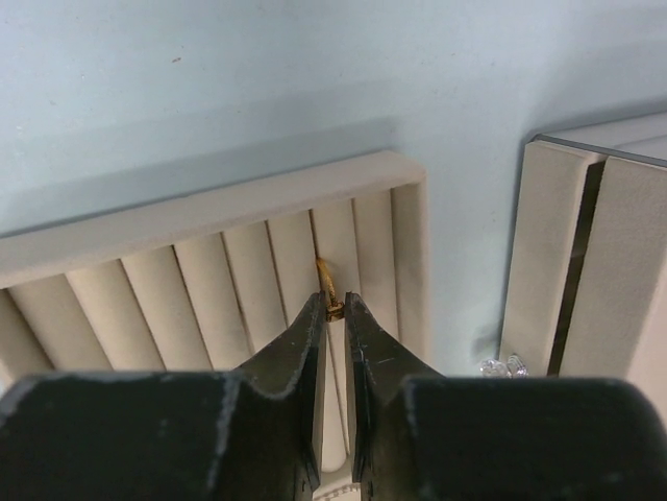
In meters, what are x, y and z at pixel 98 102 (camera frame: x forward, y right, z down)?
(0.114, -0.068, -0.043)

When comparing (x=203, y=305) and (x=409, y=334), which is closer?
(x=203, y=305)

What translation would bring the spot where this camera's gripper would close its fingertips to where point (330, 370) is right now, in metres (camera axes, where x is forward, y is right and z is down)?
(0.022, -0.002, 0.032)

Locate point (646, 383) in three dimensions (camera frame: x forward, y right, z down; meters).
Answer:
(0.167, 0.128, 0.054)

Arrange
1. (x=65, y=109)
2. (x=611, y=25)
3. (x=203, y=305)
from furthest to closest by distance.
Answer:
(x=611, y=25) > (x=203, y=305) > (x=65, y=109)

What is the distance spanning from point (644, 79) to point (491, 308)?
130 mm

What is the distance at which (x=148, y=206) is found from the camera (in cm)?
13.0

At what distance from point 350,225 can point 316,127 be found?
36 mm

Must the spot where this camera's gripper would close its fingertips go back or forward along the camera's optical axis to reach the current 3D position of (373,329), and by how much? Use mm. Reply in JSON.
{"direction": "back", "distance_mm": 45}

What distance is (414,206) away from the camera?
13.9 centimetres

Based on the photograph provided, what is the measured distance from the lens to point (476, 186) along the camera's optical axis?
178mm

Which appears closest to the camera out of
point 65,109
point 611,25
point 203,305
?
point 65,109

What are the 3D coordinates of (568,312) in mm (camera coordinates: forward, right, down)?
(180, 102, 26)

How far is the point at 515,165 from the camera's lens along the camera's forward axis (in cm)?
18.1

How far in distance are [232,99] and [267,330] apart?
0.080m

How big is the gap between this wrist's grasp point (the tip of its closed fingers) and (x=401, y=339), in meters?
0.045

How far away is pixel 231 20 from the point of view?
119 millimetres

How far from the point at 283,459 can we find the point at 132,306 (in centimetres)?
8.9

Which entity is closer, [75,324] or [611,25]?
[75,324]

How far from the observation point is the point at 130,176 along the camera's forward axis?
0.411ft

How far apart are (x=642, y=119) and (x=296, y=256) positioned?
177mm

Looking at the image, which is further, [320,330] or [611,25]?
[611,25]

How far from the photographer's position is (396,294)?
0.168m

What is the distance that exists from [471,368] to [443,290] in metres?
0.063

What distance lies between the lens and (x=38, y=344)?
12.2 centimetres

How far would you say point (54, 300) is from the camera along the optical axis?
0.118 metres

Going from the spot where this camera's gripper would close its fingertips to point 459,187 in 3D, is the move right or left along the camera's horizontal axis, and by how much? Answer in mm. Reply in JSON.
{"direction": "right", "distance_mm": 53}
